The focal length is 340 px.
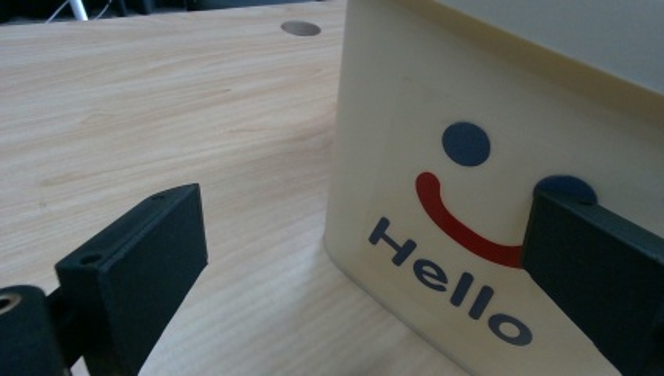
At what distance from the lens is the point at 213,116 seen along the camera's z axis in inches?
10.54

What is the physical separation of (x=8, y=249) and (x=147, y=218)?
0.511 feet

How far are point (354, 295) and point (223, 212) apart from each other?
9.0cm

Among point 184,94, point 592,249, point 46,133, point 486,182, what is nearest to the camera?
point 592,249

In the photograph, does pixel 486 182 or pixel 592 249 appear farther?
pixel 486 182

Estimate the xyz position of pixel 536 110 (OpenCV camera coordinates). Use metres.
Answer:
(0.049, -0.019, 0.080)

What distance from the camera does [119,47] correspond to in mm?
328

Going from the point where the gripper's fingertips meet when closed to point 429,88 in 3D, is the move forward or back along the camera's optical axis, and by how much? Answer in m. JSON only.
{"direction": "back", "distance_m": 0.018}

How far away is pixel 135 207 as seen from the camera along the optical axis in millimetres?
78

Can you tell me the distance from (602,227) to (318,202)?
0.524 feet

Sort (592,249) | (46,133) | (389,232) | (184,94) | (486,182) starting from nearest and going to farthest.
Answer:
(592,249) → (486,182) → (389,232) → (46,133) → (184,94)

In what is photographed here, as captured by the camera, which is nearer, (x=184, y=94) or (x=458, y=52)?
(x=458, y=52)

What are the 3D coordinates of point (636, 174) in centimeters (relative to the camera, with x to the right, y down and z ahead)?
(6.6, -0.3, 7.3)

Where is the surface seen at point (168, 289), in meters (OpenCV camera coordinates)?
(-0.037, 0.023, 0.076)

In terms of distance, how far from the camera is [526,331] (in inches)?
4.31

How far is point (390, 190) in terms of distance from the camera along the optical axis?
0.425 feet

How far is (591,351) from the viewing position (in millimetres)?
97

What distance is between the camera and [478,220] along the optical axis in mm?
102

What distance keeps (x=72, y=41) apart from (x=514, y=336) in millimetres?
424

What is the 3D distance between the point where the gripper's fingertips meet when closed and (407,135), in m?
0.029

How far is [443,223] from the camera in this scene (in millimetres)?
116

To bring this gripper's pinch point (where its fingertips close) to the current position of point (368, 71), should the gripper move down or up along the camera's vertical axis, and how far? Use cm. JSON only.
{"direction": "up", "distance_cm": 4.5}

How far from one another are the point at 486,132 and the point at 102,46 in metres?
0.376

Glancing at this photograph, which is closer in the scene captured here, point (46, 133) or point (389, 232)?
point (389, 232)

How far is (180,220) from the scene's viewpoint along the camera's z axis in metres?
0.081

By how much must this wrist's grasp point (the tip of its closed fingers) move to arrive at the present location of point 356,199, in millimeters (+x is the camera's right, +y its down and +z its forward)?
(1, -2, 39)

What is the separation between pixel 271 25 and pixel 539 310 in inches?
16.32
